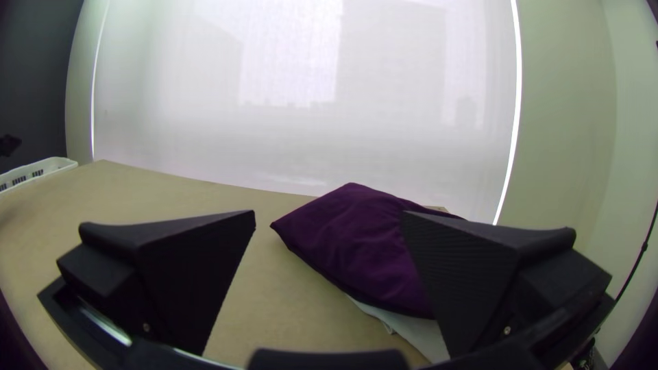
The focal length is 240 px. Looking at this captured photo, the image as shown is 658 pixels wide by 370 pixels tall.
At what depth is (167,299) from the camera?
1.69 inches

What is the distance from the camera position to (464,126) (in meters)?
0.618

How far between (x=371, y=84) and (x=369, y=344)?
1.941 feet

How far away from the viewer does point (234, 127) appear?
67.3 cm

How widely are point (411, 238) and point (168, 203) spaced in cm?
49.8

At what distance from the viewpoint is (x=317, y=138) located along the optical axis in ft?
2.161

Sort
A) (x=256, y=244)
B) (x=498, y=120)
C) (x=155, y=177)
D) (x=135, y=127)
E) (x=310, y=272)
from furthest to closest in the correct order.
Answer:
(x=135, y=127) > (x=498, y=120) > (x=155, y=177) > (x=256, y=244) > (x=310, y=272)

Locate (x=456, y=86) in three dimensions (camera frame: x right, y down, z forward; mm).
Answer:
(374, -207, 598)

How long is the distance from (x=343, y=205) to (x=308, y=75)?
41.9cm

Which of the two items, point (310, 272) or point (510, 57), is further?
point (510, 57)

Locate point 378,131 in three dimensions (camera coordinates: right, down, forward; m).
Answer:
(0.134, -0.072, 0.641)

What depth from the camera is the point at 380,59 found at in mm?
604

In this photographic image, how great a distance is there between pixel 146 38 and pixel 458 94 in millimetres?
1149

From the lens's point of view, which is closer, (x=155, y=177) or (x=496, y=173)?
(x=155, y=177)

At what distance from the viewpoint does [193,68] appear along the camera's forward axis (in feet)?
2.122

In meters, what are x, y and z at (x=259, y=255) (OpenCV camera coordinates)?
(-0.101, 0.143, 0.309)

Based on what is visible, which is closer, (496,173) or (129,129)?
(496,173)

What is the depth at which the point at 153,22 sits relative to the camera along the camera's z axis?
62.2 cm

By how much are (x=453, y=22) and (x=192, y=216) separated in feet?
2.761

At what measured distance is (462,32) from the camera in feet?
1.844

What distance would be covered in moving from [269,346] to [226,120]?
641mm

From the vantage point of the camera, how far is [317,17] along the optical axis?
0.593 m

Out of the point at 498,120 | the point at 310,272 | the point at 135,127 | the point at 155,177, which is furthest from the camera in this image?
the point at 135,127
